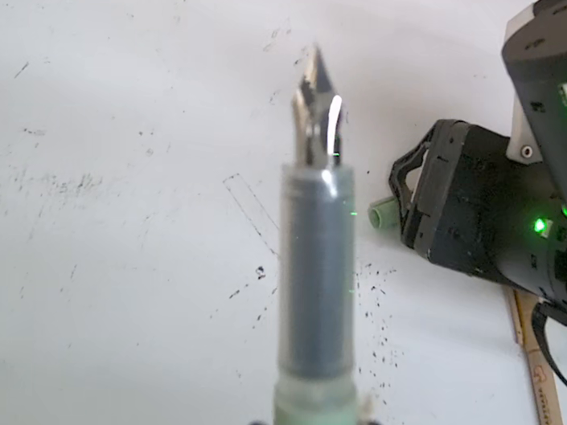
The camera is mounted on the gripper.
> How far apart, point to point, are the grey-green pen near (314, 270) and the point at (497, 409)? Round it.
27 cm
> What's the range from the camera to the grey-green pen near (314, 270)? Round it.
7 cm
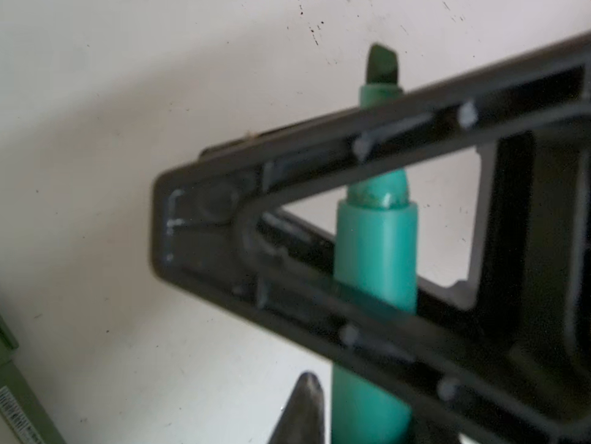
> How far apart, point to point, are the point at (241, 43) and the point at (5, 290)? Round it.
18 cm
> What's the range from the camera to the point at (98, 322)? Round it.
22 cm
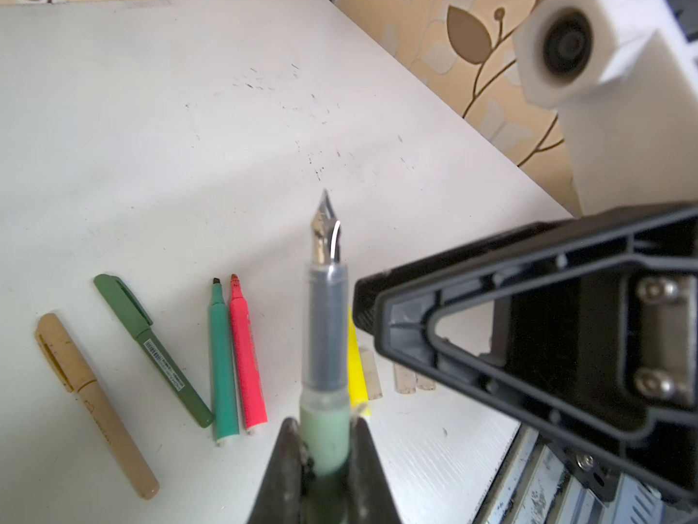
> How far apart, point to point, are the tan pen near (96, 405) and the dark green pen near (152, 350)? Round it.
4 cm
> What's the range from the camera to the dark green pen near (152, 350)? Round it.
23 cm
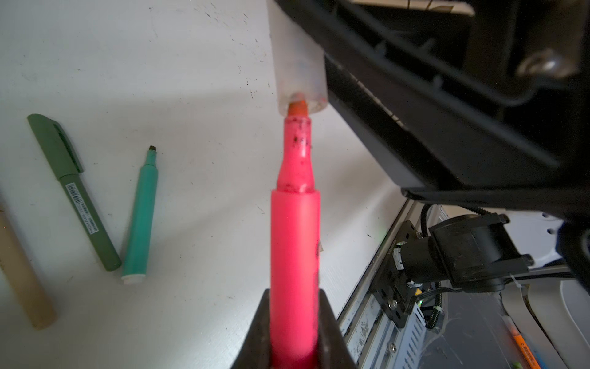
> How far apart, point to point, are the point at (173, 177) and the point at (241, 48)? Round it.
28 cm
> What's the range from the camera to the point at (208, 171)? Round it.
24 cm
